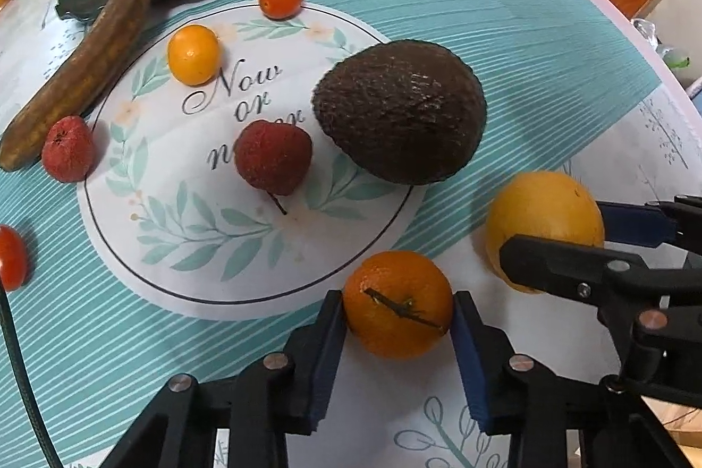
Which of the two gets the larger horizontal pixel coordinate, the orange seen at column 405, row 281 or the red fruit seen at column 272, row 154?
the orange
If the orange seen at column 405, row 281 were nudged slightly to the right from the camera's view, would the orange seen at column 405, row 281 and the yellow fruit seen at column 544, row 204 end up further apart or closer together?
closer together
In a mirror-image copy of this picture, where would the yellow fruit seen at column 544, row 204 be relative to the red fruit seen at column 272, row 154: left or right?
left
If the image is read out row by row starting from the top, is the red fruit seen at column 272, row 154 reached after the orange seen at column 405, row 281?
no
